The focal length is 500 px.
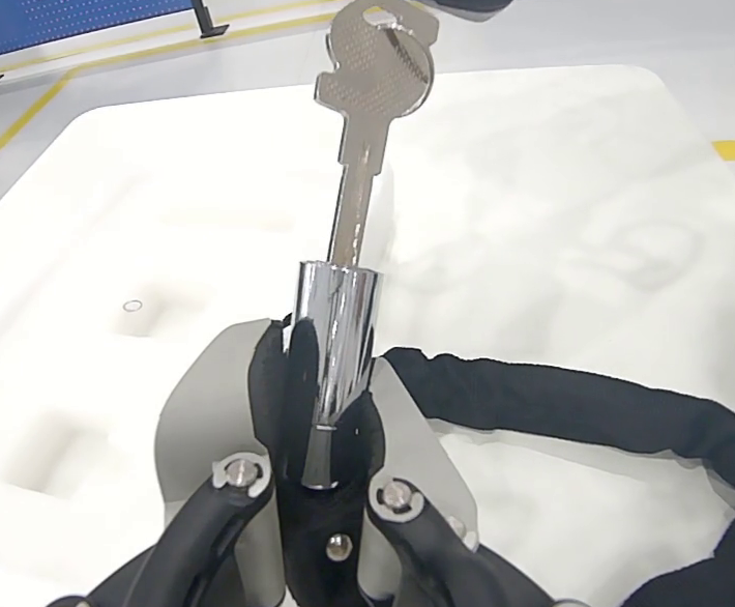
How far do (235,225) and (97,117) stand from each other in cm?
34.2

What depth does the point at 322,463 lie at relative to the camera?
0.112m

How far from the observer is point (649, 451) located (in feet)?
0.707

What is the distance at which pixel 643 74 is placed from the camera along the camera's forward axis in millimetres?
494

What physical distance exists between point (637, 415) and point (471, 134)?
11.88 inches

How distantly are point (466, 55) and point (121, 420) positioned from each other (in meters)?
2.254

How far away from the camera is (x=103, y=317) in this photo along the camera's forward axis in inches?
10.59

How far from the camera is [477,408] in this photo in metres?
0.232

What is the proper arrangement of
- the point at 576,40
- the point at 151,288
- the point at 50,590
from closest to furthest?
the point at 50,590
the point at 151,288
the point at 576,40

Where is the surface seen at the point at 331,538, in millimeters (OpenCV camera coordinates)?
(-8, 53, 106)

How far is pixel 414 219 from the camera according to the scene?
367 mm

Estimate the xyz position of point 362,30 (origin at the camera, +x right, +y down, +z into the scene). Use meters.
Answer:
(-0.001, -0.057, 0.112)

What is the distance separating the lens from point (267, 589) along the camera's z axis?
0.287 ft

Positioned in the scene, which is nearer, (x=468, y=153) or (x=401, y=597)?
(x=401, y=597)

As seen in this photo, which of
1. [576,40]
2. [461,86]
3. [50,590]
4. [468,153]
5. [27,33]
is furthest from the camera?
[27,33]

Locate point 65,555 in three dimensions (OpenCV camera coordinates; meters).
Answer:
(-0.113, 0.093, 0.164)

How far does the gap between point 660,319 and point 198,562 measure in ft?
0.920

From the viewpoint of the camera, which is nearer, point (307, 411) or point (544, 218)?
point (307, 411)

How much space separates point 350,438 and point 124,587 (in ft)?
0.188

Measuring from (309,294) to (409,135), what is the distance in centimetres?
37.4

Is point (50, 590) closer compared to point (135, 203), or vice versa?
point (50, 590)

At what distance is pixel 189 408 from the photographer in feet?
0.329

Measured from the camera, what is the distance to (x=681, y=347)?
26.5cm
